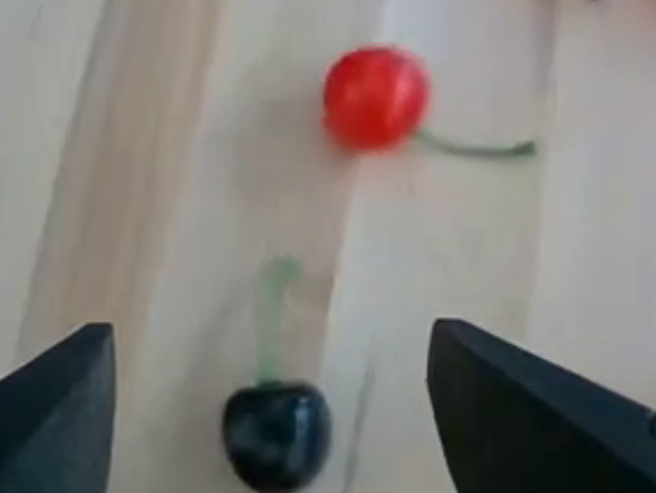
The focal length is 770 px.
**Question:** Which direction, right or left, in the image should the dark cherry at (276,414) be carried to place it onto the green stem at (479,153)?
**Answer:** right

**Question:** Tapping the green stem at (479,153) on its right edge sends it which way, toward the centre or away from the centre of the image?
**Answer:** toward the centre

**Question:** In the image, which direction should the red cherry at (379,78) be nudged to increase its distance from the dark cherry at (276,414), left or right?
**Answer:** right

